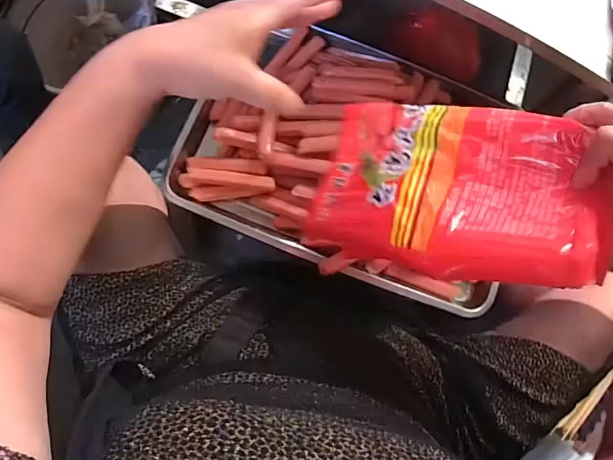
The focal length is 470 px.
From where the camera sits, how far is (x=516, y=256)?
301 mm

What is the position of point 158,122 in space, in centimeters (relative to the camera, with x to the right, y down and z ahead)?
(-30.7, -21.9, 92.9)

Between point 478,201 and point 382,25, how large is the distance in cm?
58.9

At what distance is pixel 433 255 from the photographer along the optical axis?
0.341 m

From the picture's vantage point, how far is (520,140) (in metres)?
0.334

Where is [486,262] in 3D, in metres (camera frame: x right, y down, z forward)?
(0.127, 0.026, 0.317)

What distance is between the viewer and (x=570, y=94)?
0.800 meters

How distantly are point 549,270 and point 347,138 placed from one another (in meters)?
0.246

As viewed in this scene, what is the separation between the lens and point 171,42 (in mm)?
269

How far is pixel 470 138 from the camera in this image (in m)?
0.358

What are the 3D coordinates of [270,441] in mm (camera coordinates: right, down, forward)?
(-19, 123, 253)

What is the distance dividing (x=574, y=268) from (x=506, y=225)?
6.2 cm

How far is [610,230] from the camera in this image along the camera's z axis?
11.76 inches

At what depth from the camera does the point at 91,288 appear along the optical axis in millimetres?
414

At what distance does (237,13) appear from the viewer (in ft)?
0.924
